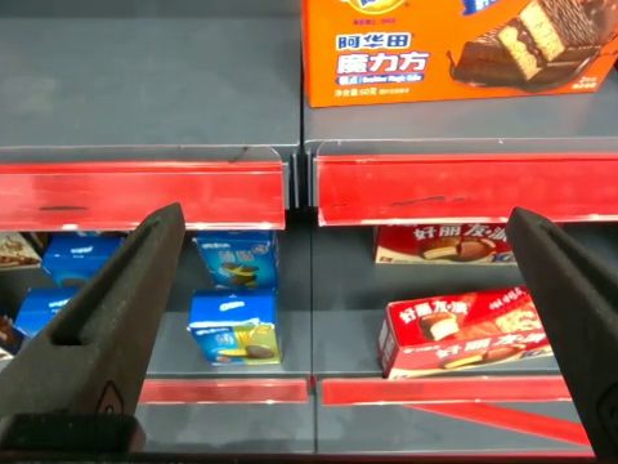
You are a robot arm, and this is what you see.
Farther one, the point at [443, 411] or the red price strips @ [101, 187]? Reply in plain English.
The point at [443, 411] is further.
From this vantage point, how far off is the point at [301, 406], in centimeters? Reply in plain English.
I'd say 57.7 cm.
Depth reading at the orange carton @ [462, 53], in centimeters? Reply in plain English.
Depth: 22.6 cm.
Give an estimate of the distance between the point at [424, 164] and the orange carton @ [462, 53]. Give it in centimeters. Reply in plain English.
About 6.3 cm, straight-line.
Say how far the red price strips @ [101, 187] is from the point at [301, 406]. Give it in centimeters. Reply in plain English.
Close to 44.4 cm.
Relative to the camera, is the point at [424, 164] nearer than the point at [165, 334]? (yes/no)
yes
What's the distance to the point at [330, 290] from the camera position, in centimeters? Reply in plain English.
The depth is 63.2 cm.
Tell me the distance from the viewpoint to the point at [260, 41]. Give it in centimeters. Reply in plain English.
29.5 cm.
